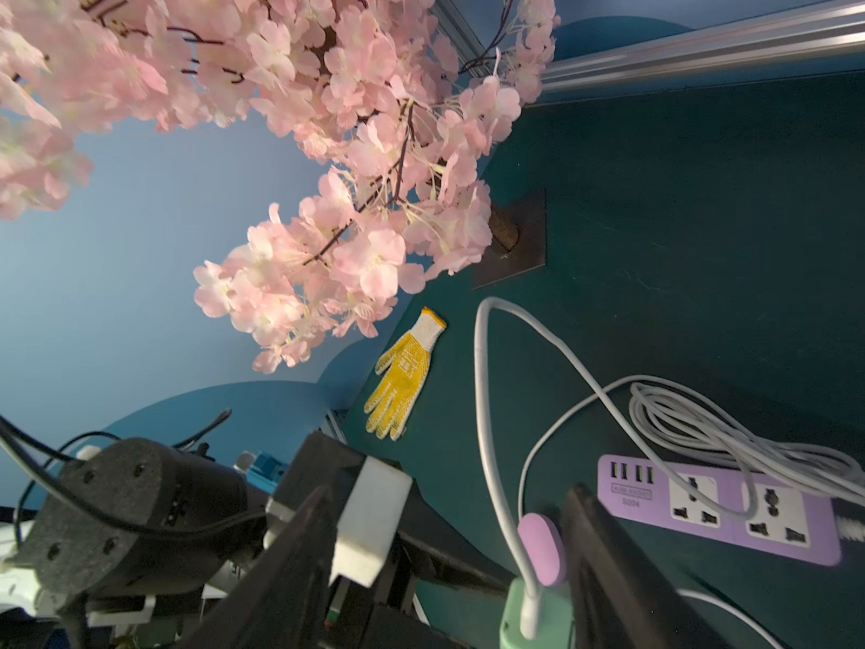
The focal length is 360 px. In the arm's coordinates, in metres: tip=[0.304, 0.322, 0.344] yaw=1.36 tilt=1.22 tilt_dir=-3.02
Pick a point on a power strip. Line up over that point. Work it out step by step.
Power strip: at (793, 528)
Spot straight below the gripper: (720, 566)
Offset right in the picture ≈ 0.057 m
Offset up in the picture ≈ 0.018 m
Picture right, in the arm's axes = (cos(yaw), sin(yaw)) = (cos(1.36), sin(1.36)) = (0.209, 0.978)
Picture up, in the arm's axes = (-sin(yaw), cos(yaw)) = (-0.978, 0.209)
Move = offset right · picture right + offset up · picture up = 0.057 · (0.209, 0.978) + 0.018 · (-0.978, 0.209) = (-0.006, 0.060) m
Goal = tip + move = (0.304, 0.322) + (-0.006, 0.060) = (0.298, 0.382) m
Length of the move = √((-0.006)² + 0.060²) = 0.060 m
Lined up to begin with (within 0.02 m)? 0.060 ≥ 0.02, so no
